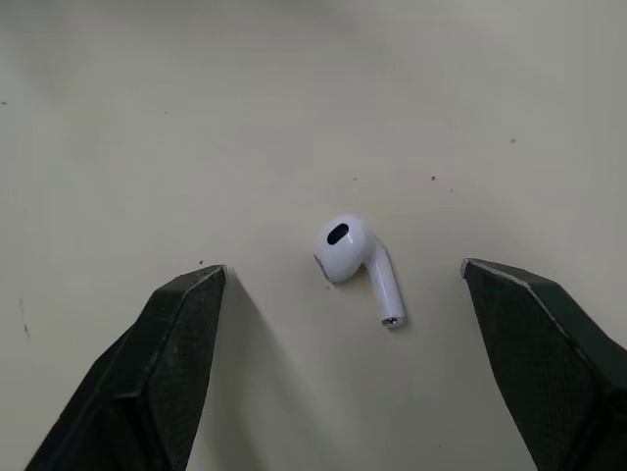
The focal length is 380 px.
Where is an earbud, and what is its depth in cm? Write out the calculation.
Location: (347, 245)
Endpoints: (325, 226), (405, 320)
Span in the image = sqrt((405 - 325)^2 + (320 - 226)^2) = 123 px
True span ≈ 3.3 cm
Distance = focal length * true span / span in the image = 380 * 3.3 / 123 = 10.2 cm
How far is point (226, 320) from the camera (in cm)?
10.4
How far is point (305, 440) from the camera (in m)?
0.093
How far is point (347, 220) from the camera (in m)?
0.107
